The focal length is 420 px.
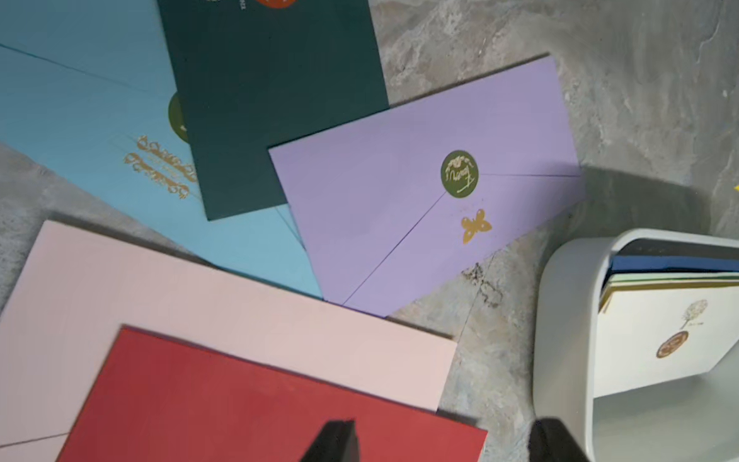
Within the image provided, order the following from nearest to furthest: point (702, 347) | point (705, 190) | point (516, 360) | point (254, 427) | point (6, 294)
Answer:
point (6, 294) < point (254, 427) < point (516, 360) < point (702, 347) < point (705, 190)

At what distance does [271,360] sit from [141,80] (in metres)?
0.145

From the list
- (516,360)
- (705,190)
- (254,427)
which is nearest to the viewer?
(254,427)

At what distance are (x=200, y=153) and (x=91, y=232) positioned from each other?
2.19 inches

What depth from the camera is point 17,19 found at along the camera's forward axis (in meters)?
0.202

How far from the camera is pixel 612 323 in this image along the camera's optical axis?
0.256 m

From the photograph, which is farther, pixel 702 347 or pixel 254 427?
pixel 702 347

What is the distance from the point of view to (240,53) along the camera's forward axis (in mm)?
230

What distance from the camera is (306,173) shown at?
0.801ft

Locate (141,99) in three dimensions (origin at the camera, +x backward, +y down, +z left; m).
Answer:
(-0.218, -0.059, 0.105)

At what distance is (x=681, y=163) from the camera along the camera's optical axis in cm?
36.3

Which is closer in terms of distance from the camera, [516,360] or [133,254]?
[133,254]

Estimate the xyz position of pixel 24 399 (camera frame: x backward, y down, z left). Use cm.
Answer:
(-21.8, 6.6, 14.5)

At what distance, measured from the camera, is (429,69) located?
26.7 cm

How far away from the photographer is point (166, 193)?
22.4 centimetres

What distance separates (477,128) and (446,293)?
10.7 centimetres

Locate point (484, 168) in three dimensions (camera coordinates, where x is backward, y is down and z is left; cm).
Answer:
(-28.5, -4.1, -8.2)

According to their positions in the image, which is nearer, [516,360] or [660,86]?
[516,360]

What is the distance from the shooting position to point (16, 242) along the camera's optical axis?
214 millimetres

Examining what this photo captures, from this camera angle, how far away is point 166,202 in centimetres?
22.4

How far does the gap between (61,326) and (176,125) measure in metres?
0.097

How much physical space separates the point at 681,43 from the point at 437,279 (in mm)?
337

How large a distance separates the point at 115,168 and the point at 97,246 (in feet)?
0.111
